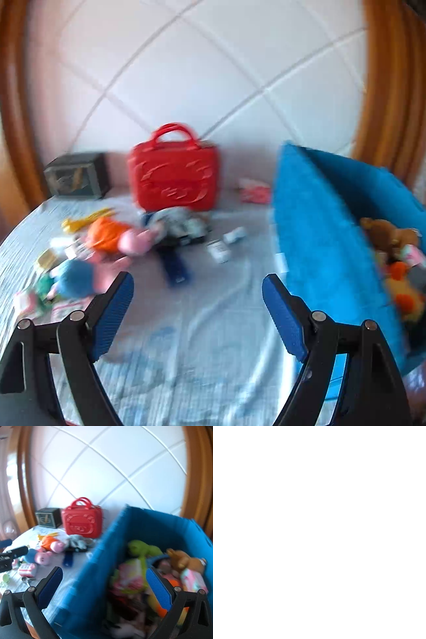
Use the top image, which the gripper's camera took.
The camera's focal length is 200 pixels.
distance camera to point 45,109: 58 centimetres
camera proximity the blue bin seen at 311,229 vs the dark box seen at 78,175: the blue bin
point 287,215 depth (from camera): 46 centimetres
